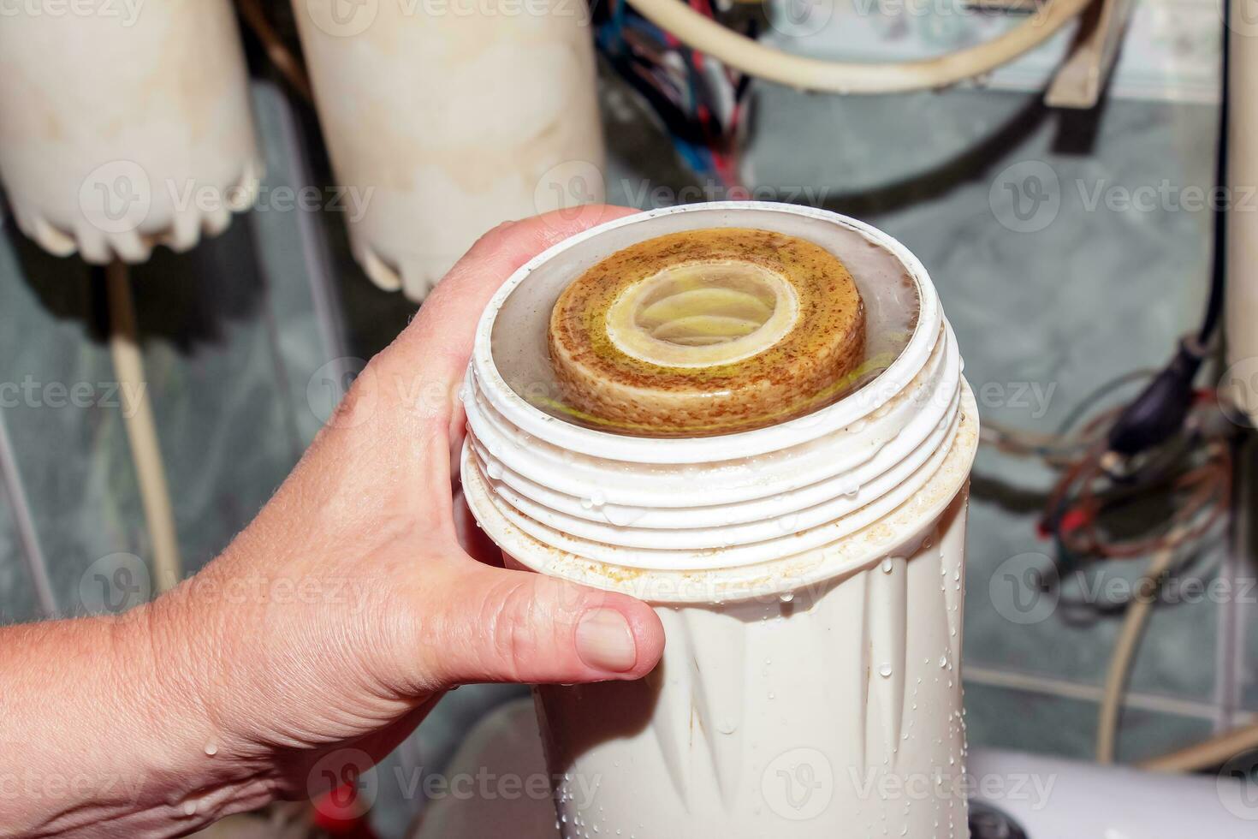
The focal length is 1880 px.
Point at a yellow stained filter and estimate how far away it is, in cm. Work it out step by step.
Pixel: (707, 334)
Opposite edges: (551, 354), (863, 313)
Size in pixels = √((863 − 551)² + (354 − 313)²) = 315 px
Real size ≈ 6.3 cm
Depth = focal length × real size / size in pixels = 1880 × 6.3 / 315 = 37.6 cm
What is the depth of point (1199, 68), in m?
0.56
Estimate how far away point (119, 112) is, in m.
0.49
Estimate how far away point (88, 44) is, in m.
0.48
